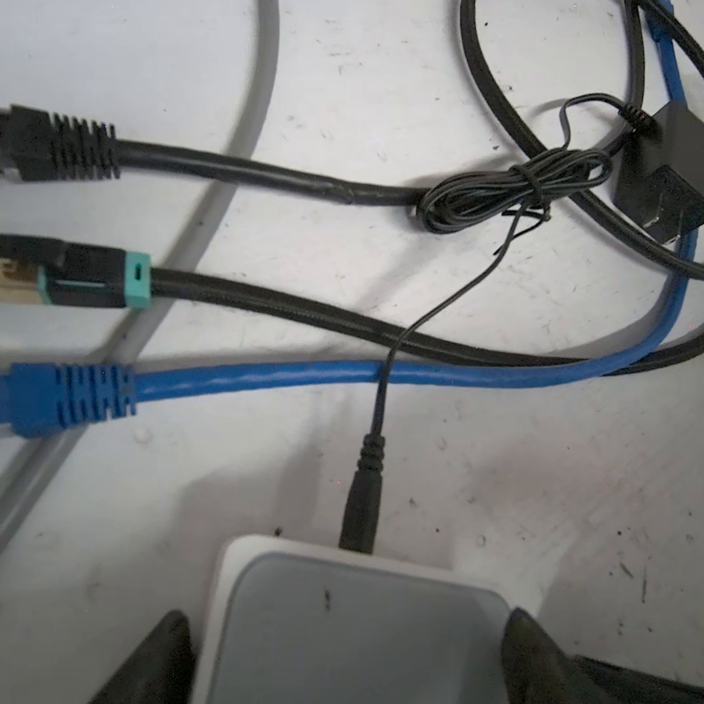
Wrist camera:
How distant is the plug seen at 667,195 from the gripper fingertips? Roughly is fine. Say it as you would aloud. nine inches
